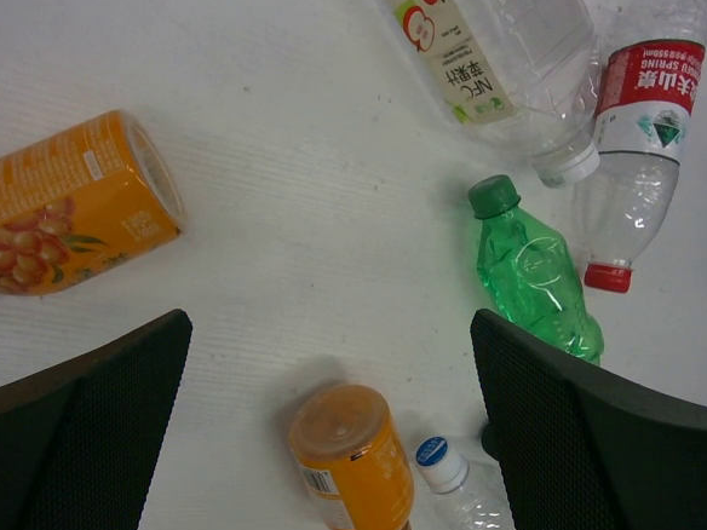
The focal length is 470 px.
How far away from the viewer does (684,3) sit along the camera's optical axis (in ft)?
1.123

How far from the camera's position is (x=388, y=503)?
268 millimetres

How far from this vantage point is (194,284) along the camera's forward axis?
27.2 centimetres

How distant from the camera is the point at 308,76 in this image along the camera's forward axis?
11.29 inches

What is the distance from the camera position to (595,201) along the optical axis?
37.2 cm

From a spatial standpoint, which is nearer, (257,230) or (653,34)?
(257,230)

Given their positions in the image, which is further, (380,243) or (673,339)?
(673,339)

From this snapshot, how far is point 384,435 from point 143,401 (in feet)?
0.558

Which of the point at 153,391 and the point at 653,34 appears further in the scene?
the point at 653,34

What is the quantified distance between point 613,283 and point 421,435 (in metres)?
0.186

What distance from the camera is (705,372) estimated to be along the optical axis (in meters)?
0.484

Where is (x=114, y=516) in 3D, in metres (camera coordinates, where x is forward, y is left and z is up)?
(0.104, 0.053, -0.056)

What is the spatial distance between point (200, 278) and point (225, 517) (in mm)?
151

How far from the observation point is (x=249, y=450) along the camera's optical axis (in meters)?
0.295

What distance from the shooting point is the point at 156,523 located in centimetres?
27.6

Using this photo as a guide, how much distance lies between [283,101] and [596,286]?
27.5 centimetres

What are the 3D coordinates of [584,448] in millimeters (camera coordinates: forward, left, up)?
(77, -38, -30)

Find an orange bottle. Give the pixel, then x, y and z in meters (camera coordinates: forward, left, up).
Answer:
[355,458], at (0.251, -0.001, -0.103)
